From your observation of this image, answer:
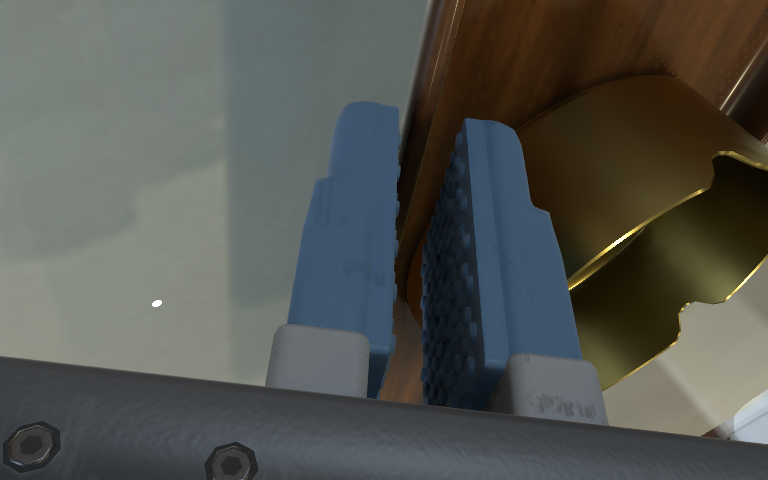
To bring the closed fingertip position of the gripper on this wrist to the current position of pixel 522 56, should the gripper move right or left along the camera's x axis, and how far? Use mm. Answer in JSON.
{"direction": "right", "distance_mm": 23}

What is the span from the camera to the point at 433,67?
0.11 meters

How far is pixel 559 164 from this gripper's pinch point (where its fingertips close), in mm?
35

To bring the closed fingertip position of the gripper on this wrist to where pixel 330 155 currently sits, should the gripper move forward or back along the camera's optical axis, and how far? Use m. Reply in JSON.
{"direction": "back", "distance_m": 0.022}

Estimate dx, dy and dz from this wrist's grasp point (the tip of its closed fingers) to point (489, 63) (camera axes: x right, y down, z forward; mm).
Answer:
(16, -26, 3)

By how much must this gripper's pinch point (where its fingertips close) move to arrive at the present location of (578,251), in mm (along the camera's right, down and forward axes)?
(34, 13, 3)

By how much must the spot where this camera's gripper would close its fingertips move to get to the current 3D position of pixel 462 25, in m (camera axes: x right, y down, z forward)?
(0.009, -0.030, -0.008)

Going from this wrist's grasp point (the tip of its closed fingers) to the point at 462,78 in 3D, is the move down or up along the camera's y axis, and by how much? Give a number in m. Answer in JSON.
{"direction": "up", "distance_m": 0.022}

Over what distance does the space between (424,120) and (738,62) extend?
0.368ft

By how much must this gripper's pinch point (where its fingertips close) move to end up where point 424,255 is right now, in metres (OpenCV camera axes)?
(0.003, 0.014, 0.008)

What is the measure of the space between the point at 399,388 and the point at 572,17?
142mm

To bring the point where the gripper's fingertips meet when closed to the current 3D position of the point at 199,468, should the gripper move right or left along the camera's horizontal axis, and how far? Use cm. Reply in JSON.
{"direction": "left", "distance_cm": 2.2}

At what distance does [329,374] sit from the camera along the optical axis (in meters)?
0.07

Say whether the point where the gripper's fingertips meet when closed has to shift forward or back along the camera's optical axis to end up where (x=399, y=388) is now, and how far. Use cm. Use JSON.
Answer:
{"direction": "forward", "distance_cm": 10.2}

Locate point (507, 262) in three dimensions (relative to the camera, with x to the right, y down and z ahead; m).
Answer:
(0.017, 0.003, 0.093)

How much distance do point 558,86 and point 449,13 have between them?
5.5 centimetres

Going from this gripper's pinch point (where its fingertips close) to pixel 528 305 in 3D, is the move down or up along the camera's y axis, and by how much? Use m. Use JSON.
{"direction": "down", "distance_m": 0.019}

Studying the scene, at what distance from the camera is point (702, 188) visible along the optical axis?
0.13 metres

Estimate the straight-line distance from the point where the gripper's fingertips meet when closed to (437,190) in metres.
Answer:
0.03

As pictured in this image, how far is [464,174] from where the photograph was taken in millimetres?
111
